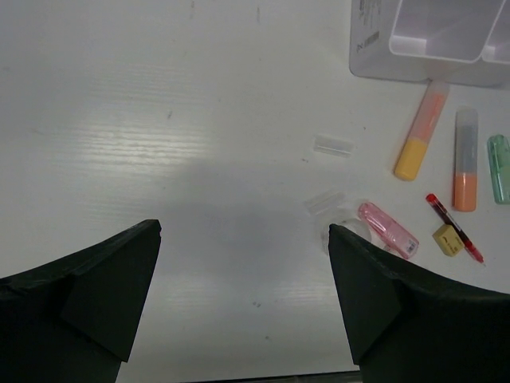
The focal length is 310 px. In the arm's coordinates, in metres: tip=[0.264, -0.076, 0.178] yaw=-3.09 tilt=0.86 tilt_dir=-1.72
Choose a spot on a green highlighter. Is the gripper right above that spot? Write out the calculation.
Green highlighter: at (498, 147)
Going straight down, the gripper lands at: (210, 203)
Error right in the picture ≈ 0.337 m
Error up in the picture ≈ 0.066 m
Picture right, in the arm's axes = (cos(yaw), sin(yaw)) = (cos(-3.09), sin(-3.09)) = (-0.999, -0.052)
Picture up, in the arm's axes = (-sin(yaw), cos(yaw)) = (0.052, -0.999)
Move = error right × picture right + error up × picture up = 0.337 × (-0.999, -0.052) + 0.066 × (0.052, -0.999) = (-0.333, -0.083) m
Goal = tip + move = (0.264, -0.076) + (-0.333, -0.083) = (-0.069, -0.159) m
Length of the move = √((-0.333)² + (-0.083)²) = 0.343 m
Lined up (within 0.02 m)? 0.343 ≥ 0.02, so no
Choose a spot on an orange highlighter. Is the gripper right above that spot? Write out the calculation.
Orange highlighter: at (434, 99)
Going straight down, the gripper lands at: (210, 203)
Error right in the picture ≈ 0.241 m
Error up in the picture ≈ 0.114 m
Picture right, in the arm's axes = (cos(yaw), sin(yaw)) = (cos(-3.09), sin(-3.09)) = (-0.999, -0.052)
Picture up, in the arm's axes = (-sin(yaw), cos(yaw)) = (0.052, -0.999)
Move = error right × picture right + error up × picture up = 0.241 × (-0.999, -0.052) + 0.114 × (0.052, -0.999) = (-0.235, -0.126) m
Goal = tip + move = (0.264, -0.076) + (-0.235, -0.126) = (0.029, -0.202) m
Length of the move = √((-0.235)² + (-0.126)²) = 0.267 m
Lined up (within 0.02 m)? 0.267 ≥ 0.02, so no
